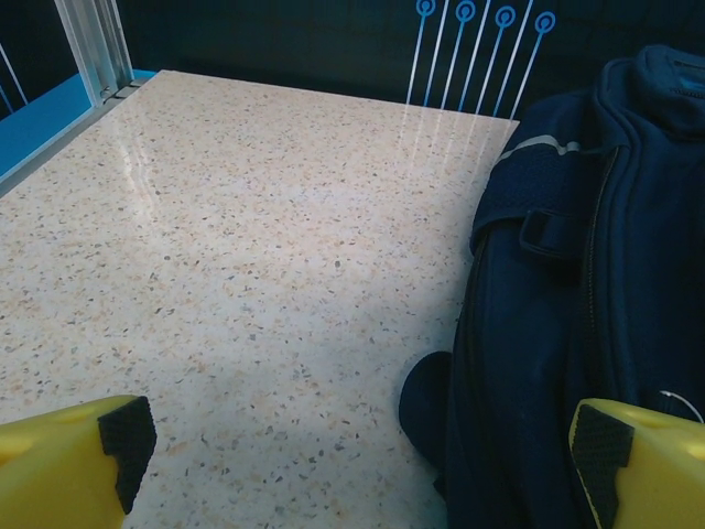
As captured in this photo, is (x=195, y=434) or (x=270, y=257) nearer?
(x=195, y=434)

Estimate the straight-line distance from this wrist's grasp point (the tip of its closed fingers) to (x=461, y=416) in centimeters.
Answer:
8.1

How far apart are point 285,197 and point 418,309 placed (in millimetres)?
126

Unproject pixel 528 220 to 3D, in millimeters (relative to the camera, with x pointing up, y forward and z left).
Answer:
(20, 200, -82)

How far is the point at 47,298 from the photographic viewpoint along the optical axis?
0.722 ft

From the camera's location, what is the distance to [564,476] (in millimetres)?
125

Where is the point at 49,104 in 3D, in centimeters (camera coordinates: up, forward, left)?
(14.9, 39.5, 28.3)

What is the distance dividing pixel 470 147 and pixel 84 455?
0.369 m

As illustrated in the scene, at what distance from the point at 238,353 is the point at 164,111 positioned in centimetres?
27.1

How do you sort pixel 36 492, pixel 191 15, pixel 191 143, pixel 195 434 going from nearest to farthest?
pixel 36 492, pixel 195 434, pixel 191 143, pixel 191 15

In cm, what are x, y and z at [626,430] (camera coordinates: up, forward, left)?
(-3.0, 7.6, -4.9)

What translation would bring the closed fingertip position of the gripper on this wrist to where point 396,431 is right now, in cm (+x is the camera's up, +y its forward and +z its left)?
(-3.9, 9.3, -1.8)

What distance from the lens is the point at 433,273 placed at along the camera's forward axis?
260 millimetres

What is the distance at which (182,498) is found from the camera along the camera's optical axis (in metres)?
0.159

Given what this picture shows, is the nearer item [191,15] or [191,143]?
[191,143]

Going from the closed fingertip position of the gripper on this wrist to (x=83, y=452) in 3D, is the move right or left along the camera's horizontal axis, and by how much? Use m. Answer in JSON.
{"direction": "left", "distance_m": 0.048}

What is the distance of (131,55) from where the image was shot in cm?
45.8

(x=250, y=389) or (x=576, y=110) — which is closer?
(x=250, y=389)

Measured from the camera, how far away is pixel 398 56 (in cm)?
42.5

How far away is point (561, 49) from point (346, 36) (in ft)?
0.676

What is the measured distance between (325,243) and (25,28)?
340 mm

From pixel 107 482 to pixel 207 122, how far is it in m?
0.342

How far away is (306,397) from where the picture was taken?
0.194 metres

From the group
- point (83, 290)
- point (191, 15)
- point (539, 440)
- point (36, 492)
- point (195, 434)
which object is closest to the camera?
point (36, 492)

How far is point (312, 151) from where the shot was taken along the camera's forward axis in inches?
13.81

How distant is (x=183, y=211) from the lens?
0.281m

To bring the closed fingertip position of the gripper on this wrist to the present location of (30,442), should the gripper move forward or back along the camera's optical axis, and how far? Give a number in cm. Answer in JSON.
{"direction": "back", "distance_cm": 2.2}
